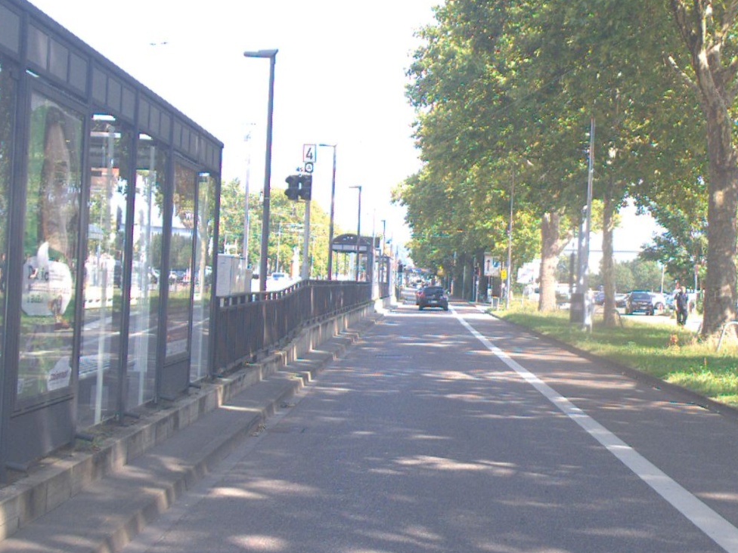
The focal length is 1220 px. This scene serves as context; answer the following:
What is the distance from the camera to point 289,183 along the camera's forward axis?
91.1ft

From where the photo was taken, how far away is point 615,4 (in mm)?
24830

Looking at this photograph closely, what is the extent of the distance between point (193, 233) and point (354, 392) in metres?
4.76

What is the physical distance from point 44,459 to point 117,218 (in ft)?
7.12

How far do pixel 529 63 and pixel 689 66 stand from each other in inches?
169

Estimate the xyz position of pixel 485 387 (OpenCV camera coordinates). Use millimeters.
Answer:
(1654, 1516, 17366)

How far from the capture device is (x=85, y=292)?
825 cm

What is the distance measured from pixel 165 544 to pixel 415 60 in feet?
125

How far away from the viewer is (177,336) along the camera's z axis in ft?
37.9

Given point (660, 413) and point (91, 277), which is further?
point (660, 413)

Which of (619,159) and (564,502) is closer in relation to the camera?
(564,502)

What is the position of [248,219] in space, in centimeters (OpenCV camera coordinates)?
(-162, -73, 1655)

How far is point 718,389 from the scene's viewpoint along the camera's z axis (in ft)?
52.3

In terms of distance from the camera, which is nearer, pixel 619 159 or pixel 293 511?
pixel 293 511

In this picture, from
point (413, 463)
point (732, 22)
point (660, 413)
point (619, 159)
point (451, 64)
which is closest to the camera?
point (413, 463)

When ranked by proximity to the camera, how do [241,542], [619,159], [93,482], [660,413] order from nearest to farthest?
[241,542]
[93,482]
[660,413]
[619,159]

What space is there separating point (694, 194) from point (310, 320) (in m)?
25.6

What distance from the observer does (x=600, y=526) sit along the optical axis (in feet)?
24.2

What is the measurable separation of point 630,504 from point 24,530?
3.94 m

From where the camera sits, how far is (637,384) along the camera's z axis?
18.2 m

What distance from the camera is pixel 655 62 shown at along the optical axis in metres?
30.6

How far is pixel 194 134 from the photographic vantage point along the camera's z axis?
12090 mm

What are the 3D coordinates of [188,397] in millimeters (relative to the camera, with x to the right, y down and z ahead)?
(-1684, 1083, 11597)
